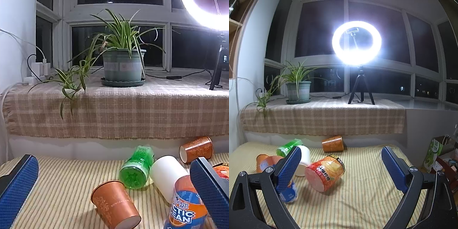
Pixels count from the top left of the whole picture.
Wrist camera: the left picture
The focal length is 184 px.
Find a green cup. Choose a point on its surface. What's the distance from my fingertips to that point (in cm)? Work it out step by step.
Where the fingertips would meet: at (111, 153), depth ≈ 13.1 cm
Green cup: at (137, 168), depth ≈ 37.5 cm
Ahead = object depth - fingertip depth = 37.5 - 13.1 = 24.4 cm
Right of the fingertips ≈ 5.4 cm
Down from the fingertips ≈ 9.8 cm
Straight-line distance = sqrt(ahead^2 + right^2 + down^2) = sqrt(24.4^2 + 5.4^2 + 9.8^2) = 26.8 cm
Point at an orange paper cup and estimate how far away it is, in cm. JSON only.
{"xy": [115, 205], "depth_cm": 27.5}
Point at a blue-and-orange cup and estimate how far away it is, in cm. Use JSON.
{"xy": [185, 218], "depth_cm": 20.2}
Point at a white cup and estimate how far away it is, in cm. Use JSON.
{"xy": [168, 177], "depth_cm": 34.1}
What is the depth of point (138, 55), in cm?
56.7
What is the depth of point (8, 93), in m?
0.499
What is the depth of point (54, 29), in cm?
110.8
